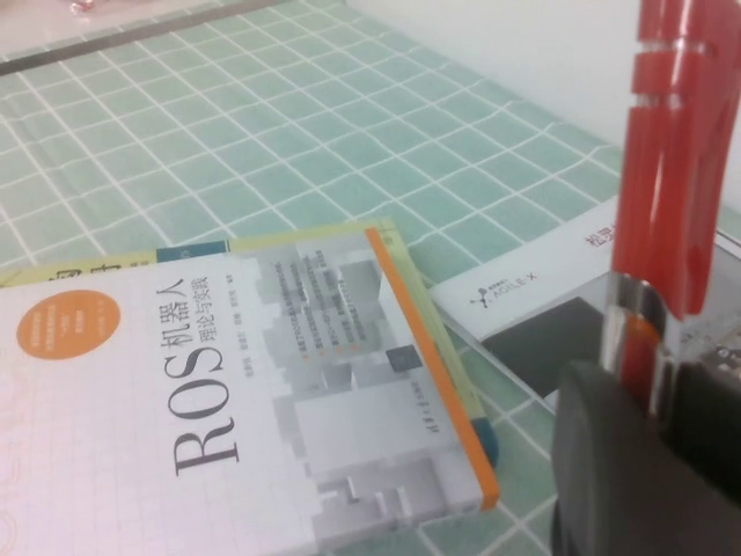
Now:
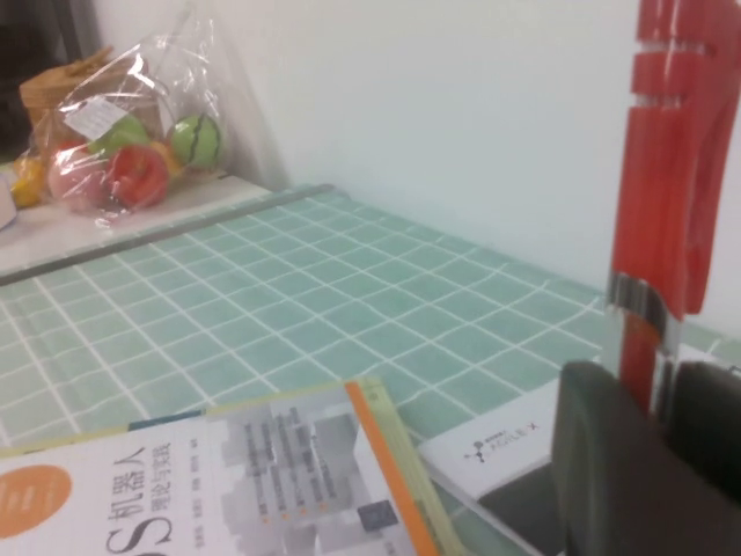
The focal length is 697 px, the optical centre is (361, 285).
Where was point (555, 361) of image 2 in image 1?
[553, 212]
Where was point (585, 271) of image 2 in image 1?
[588, 118]
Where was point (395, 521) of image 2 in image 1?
[419, 364]
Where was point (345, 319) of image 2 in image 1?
[351, 151]
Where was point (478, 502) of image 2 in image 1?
[482, 343]
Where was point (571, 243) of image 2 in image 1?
[579, 88]
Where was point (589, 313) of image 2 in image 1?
[588, 162]
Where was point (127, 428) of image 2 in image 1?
[157, 254]
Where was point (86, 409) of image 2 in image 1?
[103, 227]
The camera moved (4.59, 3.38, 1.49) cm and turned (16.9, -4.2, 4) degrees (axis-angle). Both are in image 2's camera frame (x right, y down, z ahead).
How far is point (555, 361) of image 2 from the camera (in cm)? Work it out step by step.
Match in image 1: (553, 212)
Lens distortion: small
Without the rotation = (553, 212) rotated by (-16.9, 4.2, -4) degrees = (613, 404)
Parallax in x = 613 − 555 = 58 px
Pixels from centre = 613 − 361 = 252 px
Depth = (focal length × move right − pixels from centre × move ahead) / parallax = (697 × 4.59 − 252 × 1.49) / 58 = (3199.23 − 375.48) / 58 = 2823.75 / 58 = 48.7 cm
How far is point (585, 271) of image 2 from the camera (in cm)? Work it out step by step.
Match in image 1: (588, 118)
Lens distortion: small
Without the rotation = (588, 118) rotated by (-16.9, 4.2, -4) degrees = (633, 308)
Parallax in x = 633 − 585 = 48 px
Pixels from centre = 633 − 361 = 272 px
Depth = (focal length × move right − pixels from centre × move ahead) / parallax = (697 × 4.59 − 272 × 1.49) / 48 = (3199.23 − 405.28) / 48 = 2793.95 / 48 = 58.2 cm
